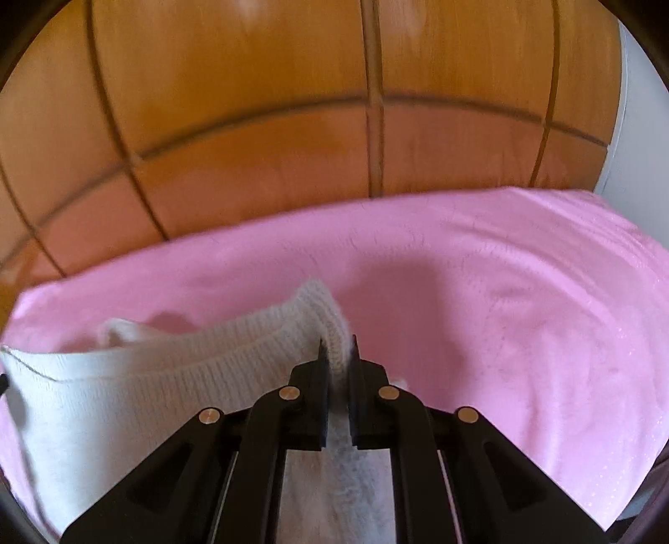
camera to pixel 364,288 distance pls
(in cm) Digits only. 27.1
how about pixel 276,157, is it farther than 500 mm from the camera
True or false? false
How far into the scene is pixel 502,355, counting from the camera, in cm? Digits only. 19.4
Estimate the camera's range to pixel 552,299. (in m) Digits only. 0.223
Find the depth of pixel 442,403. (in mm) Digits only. 177
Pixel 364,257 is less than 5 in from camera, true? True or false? false
